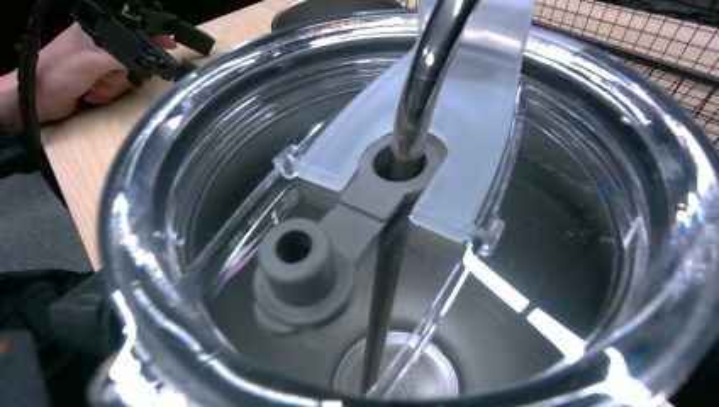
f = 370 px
Operator: Is the gap between the camera and the spot at pixel (22, 302) smaller than 60cm? (yes/no)
Robot: Yes.
Operator: Is the gap between the camera and the spot at pixel (41, 133) smaller than 20cm? (yes/no)
Robot: No.
Operator: Is the gap between the camera and the spot at pixel (100, 104) smaller than 80cm? (yes/no)
Robot: Yes.
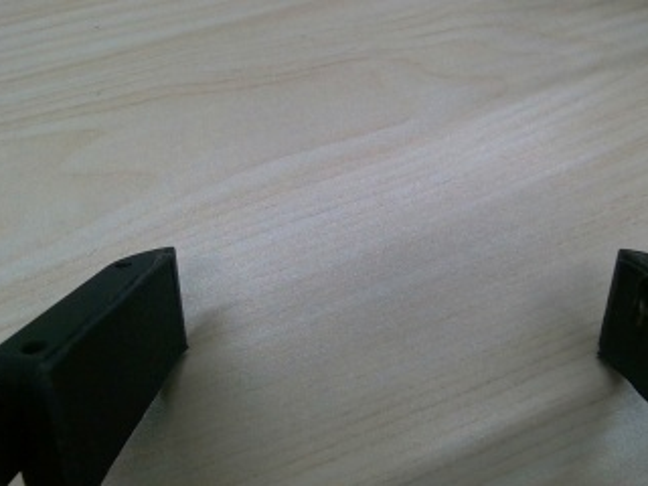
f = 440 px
Operator: Is the gap between the camera and the bare tabletop at pixel (349, 152) smaller than 7.2cm? (yes/no)
Robot: No.
Operator: Is the gap between the camera and the spot at pixel (252, 215) smaller than 4.9cm? (yes/no)
Robot: No.
Operator: Is the gap between the camera and the spot at pixel (391, 195) smaller than 20cm? (yes/no)
Robot: Yes.
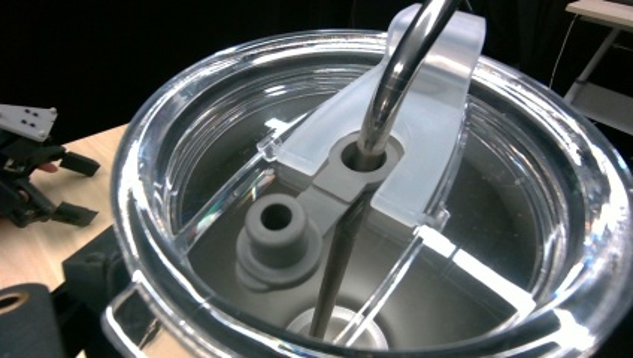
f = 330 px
Operator: Is the gap between the camera and the spot at pixel (551, 69) smaller than 100cm? (yes/no)
Robot: No.
Operator: Is the gap between the camera and the spot at pixel (167, 52) smaller than 200cm? (yes/no)
Robot: Yes.
Operator: Is the gap between the camera and the spot at pixel (590, 42) smaller than 240cm? (yes/no)
Robot: Yes.
